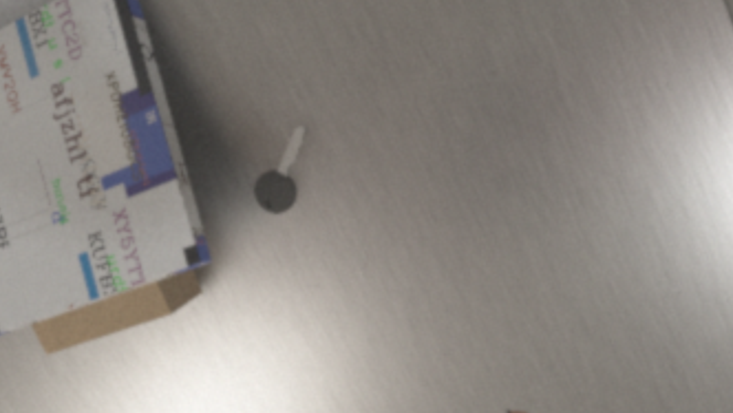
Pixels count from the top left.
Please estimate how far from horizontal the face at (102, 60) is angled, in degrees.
16 deg.
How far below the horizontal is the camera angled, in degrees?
71 deg.
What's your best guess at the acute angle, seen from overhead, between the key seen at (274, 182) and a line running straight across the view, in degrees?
80 deg.
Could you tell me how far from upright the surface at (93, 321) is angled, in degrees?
90 deg.
